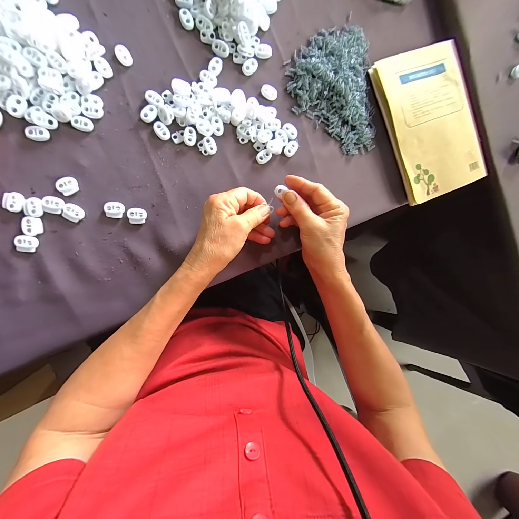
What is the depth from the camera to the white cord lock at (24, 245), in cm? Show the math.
Opposite edges: (13, 244), (39, 244)
Real span across the view ≈ 2.9 cm
Span in pixels = 39 - 13 = 26 px
Focal length ≈ 220 px
Distance from the camera = focal length × real span / span in pixels = 220 × 2.9 / 26 = 24.5 cm
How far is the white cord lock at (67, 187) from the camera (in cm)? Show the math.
Opposite edges: (55, 186), (79, 186)
Real span across the view ≈ 2.8 cm
Span in pixels = 79 - 55 = 24 px
Distance from the camera = focal length × real span / span in pixels = 220 × 2.8 / 24 = 25.7 cm
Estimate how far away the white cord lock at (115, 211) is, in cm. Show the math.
Opposite edges: (103, 210), (125, 210)
Real span across the view ≈ 2.7 cm
Span in pixels = 125 - 103 = 22 px
Distance from the camera = focal length × real span / span in pixels = 220 × 2.7 / 22 = 27.0 cm
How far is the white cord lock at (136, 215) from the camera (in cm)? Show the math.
Opposite edges: (126, 216), (147, 216)
Real span across the view ≈ 2.6 cm
Span in pixels = 147 - 126 = 21 px
Distance from the camera = focal length × real span / span in pixels = 220 × 2.6 / 21 = 27.2 cm
